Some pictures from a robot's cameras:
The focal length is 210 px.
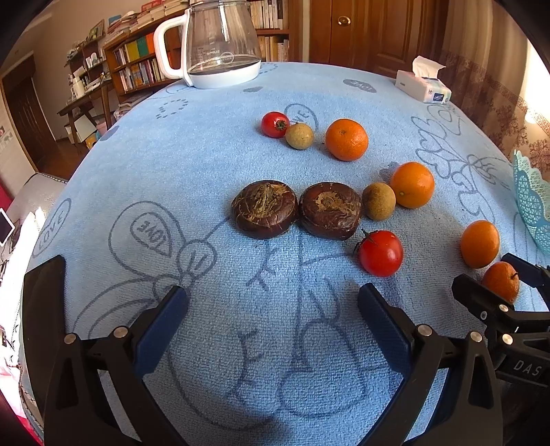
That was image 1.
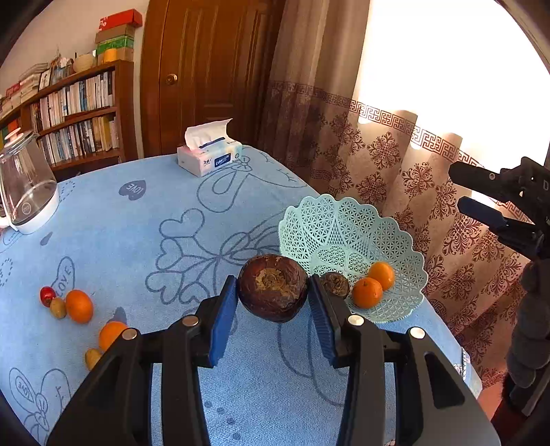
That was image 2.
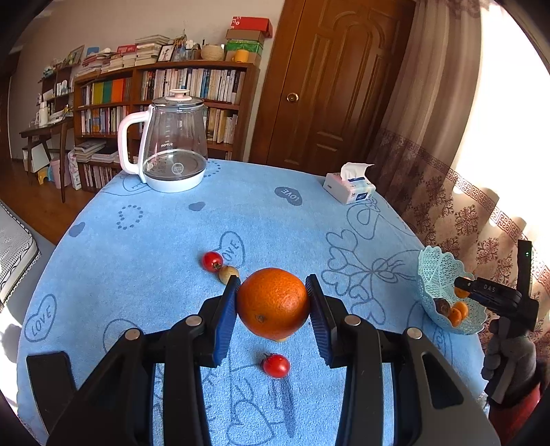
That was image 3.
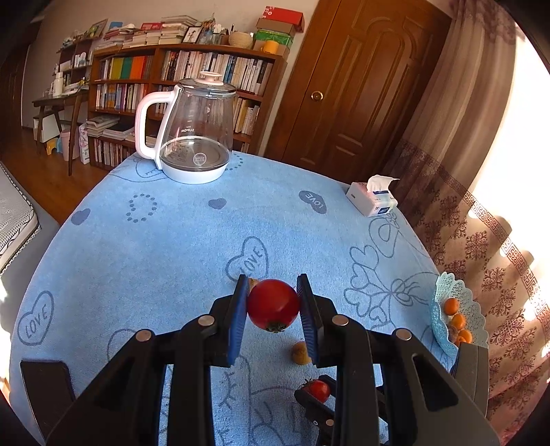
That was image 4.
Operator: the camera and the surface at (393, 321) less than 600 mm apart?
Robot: Yes
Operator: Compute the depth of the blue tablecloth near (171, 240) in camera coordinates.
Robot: ~267 mm
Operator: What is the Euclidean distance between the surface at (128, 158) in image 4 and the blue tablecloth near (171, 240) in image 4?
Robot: ~275 mm
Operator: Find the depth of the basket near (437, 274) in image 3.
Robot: ~355 mm
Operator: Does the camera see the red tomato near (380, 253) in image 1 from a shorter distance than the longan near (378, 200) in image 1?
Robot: Yes
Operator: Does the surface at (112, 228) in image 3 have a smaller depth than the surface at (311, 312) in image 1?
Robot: No
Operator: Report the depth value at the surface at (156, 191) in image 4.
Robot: ~323 mm
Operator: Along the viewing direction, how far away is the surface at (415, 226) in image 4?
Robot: ~980 mm
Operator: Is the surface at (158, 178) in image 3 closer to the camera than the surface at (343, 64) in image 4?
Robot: Yes
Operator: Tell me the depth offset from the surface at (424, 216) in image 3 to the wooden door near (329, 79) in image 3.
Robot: ~234 mm
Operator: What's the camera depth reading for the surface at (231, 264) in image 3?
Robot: ~301 mm
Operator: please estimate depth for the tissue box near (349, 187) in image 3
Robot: ~501 mm
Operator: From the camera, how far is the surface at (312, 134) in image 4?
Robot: ~1293 mm
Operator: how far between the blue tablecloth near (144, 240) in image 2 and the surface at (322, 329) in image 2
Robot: ~283 mm
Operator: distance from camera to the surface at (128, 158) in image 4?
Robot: ~375 mm
